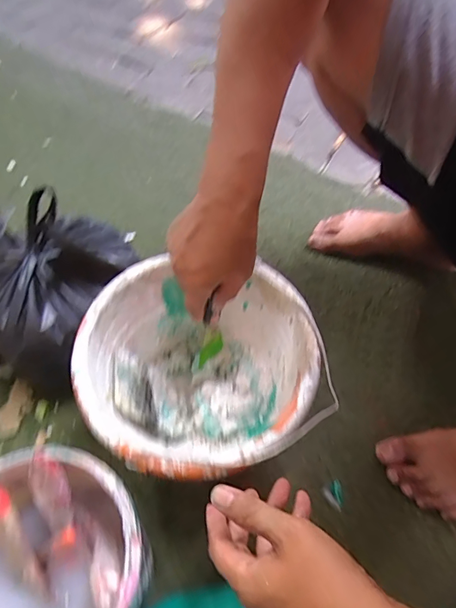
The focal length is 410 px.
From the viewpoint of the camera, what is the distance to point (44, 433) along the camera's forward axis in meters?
0.519

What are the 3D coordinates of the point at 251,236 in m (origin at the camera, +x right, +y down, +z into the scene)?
(0.021, -0.063, 0.383)

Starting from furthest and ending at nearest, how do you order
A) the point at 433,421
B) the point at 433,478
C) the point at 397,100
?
the point at 433,421 → the point at 433,478 → the point at 397,100

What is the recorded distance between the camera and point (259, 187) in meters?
0.362

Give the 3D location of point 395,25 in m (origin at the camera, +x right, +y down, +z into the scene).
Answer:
(0.150, -0.251, 0.372)

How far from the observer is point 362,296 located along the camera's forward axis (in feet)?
2.135

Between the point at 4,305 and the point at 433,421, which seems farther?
the point at 433,421

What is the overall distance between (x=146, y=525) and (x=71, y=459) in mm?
157

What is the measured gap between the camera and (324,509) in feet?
1.582

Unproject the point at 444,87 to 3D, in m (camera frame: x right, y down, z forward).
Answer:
(0.202, -0.202, 0.386)

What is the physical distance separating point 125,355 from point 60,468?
15.5 centimetres

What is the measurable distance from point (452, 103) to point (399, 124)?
0.158ft

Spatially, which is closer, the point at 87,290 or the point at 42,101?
the point at 87,290

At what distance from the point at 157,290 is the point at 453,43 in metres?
0.382

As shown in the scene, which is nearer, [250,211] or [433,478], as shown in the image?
[250,211]

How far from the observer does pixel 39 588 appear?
36.0 centimetres

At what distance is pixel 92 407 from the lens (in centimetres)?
38.5

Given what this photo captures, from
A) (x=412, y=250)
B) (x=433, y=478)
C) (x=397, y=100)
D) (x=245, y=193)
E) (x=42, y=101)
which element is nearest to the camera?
(x=245, y=193)

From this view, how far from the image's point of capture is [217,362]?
1.779ft

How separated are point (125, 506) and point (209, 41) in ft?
3.935

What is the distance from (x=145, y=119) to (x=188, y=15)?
24.46 inches

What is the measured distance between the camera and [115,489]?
33.8cm

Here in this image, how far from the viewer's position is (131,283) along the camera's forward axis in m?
0.469
